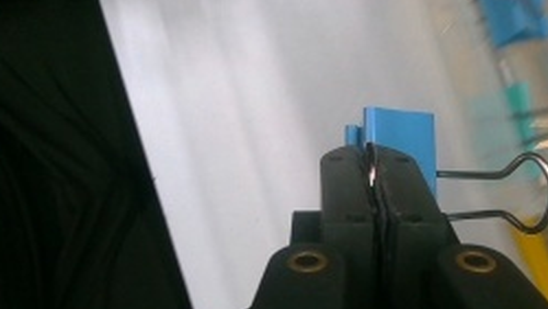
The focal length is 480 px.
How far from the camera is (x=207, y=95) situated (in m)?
0.45

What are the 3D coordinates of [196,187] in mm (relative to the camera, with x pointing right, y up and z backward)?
(-69, -30, -439)

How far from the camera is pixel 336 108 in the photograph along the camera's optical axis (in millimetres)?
441

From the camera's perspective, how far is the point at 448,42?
1.419 ft

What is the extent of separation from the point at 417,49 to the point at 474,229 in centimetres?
17.6

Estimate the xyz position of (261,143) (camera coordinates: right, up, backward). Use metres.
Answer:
(-0.010, 0.010, -0.441)

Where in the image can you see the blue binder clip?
(400, 134)

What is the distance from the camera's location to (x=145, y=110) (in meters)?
0.45

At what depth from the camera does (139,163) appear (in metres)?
0.52

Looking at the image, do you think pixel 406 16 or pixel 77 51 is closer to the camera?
pixel 406 16

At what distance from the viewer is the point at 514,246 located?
1.328 feet

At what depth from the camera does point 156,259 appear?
50.2cm

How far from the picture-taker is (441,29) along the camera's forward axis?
0.43m

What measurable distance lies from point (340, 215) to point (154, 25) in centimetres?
42.2

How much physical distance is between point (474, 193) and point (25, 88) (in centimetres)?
45.3

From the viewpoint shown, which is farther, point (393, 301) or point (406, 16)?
point (406, 16)

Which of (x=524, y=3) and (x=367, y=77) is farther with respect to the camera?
(x=367, y=77)

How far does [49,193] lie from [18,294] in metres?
0.10
